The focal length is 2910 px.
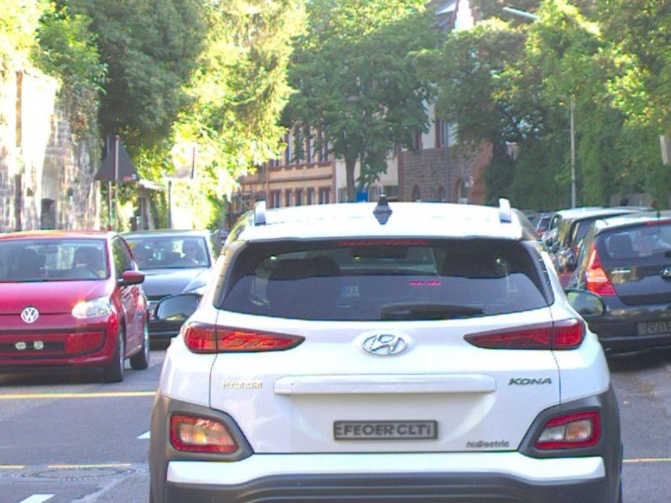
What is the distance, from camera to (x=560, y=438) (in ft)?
34.0

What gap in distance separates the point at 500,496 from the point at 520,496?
0.08 m

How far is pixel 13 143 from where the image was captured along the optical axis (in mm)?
41142

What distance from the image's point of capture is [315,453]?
33.8ft

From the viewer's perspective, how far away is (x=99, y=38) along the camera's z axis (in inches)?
2031

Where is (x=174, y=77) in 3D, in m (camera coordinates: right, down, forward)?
(-2.95, -3.18, 53.49)

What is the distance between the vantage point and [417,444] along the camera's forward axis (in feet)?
33.9

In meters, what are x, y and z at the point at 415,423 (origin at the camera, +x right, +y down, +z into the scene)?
(0.28, 0.61, 10.34)

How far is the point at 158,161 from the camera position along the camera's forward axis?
56.3 meters

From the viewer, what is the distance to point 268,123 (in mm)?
79179

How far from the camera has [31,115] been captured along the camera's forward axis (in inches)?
1670

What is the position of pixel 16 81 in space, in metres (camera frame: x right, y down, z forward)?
(-4.52, -2.41, 41.35)

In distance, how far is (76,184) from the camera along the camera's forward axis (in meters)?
47.2
